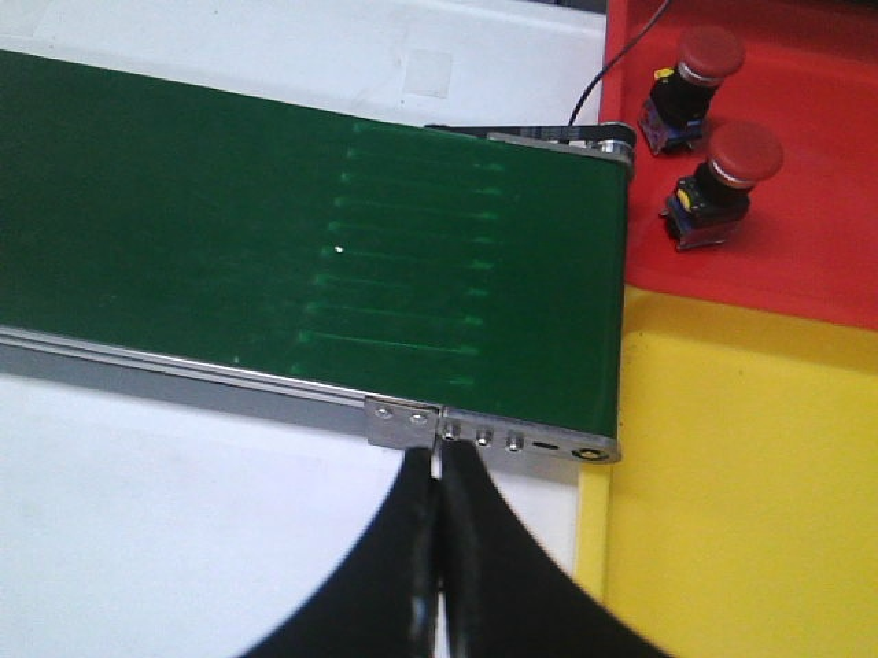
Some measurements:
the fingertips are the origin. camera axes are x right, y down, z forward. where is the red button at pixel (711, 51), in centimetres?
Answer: [15.4, -18.0, 27.0]
